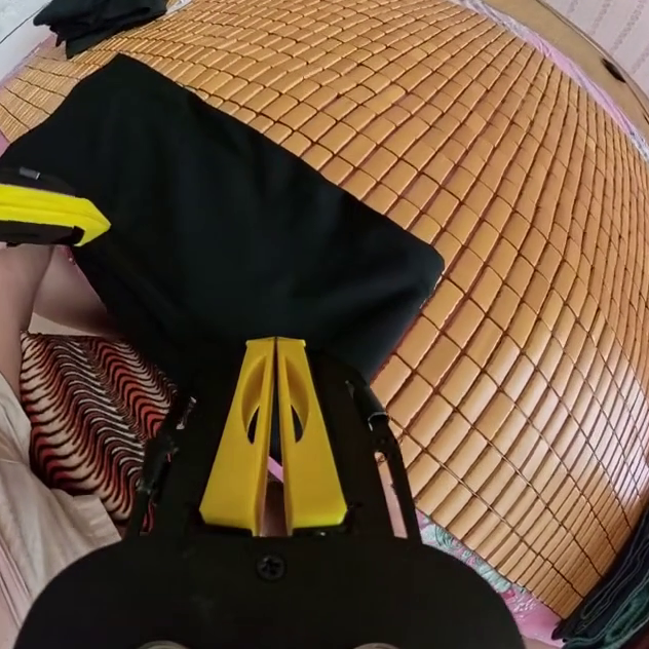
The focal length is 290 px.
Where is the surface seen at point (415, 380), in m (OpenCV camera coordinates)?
(0.072, 0.042, 0.219)

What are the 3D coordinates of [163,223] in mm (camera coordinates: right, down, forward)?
(-147, -98, 234)

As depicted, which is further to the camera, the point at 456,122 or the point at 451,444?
the point at 456,122

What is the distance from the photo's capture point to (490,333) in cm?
23.0

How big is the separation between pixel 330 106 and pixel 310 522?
0.345m

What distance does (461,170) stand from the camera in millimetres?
257

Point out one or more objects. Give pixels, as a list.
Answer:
- pants (220, 217)

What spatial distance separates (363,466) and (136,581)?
0.058 m

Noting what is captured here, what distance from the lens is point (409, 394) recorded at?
0.217m

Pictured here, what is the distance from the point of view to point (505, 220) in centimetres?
25.0

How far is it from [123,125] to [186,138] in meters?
0.098

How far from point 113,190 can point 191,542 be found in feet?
1.081

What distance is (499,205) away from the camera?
0.253m

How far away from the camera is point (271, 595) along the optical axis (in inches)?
1.41

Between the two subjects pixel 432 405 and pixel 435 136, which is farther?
pixel 435 136

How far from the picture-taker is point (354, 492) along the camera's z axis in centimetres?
6.2

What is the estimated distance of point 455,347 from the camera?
226mm
